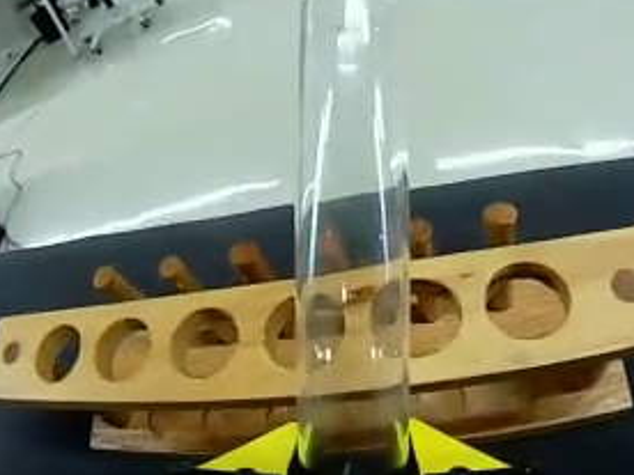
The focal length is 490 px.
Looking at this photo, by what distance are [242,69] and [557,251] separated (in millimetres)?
1976

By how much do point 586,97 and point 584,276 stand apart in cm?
155.0

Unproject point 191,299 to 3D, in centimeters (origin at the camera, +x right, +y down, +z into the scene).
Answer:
(-3.8, 1.8, 14.2)

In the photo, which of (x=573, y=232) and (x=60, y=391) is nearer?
(x=60, y=391)

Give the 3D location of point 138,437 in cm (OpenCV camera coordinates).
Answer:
(-8.3, 9.0, 19.8)

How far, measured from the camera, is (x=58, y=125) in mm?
2158

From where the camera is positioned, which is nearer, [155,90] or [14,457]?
[14,457]

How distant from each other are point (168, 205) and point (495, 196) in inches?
55.94

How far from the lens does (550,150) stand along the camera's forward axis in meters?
1.267

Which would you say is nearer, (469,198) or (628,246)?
(628,246)

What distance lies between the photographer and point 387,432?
0.335ft

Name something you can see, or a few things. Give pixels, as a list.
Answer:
- clear glass test tube [350, 292]

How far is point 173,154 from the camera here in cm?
168.9

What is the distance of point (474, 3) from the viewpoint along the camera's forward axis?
183.6 cm

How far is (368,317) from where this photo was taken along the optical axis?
10.6 centimetres

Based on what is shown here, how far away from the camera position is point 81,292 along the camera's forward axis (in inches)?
10.84

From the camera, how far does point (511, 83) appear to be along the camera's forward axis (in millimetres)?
1472

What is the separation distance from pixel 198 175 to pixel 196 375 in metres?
1.513
